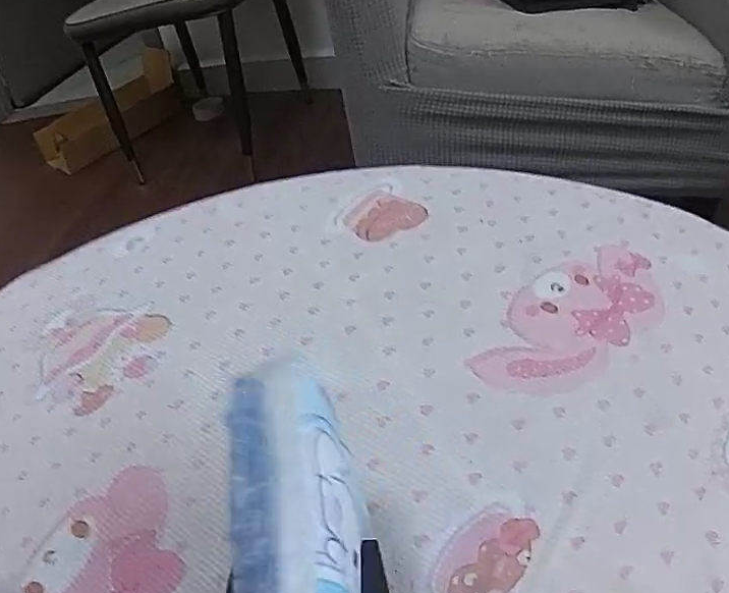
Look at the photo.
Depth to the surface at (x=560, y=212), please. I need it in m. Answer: 0.240
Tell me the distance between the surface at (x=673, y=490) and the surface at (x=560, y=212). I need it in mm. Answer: 125
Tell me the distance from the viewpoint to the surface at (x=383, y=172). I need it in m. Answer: 0.274
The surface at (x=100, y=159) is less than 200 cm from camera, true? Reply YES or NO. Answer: YES
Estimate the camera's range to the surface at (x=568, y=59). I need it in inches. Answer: 31.6
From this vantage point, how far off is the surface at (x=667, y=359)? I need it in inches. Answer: 7.1
